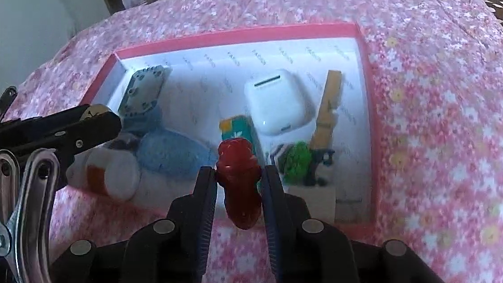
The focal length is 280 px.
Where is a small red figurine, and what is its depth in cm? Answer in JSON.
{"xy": [239, 183], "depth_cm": 11.6}
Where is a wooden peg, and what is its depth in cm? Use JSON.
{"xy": [330, 107], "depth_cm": 20.2}
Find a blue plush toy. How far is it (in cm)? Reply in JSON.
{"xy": [169, 152], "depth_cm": 21.4}
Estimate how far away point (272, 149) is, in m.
0.203
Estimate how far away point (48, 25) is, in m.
1.307
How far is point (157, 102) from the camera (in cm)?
26.9
